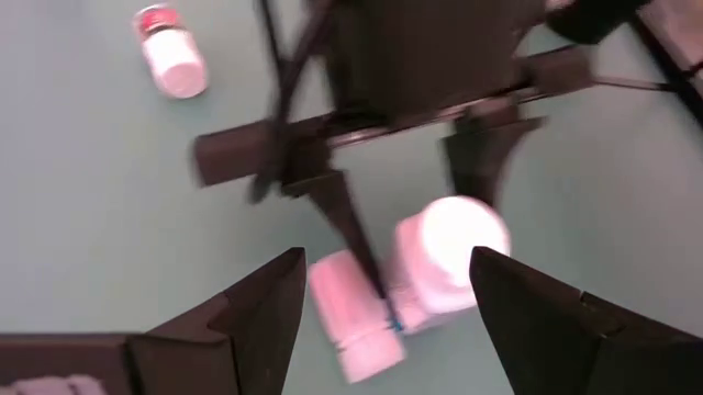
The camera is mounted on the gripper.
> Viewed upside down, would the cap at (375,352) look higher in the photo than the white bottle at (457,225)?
yes
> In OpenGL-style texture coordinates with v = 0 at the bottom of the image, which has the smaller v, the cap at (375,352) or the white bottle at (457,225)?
the cap
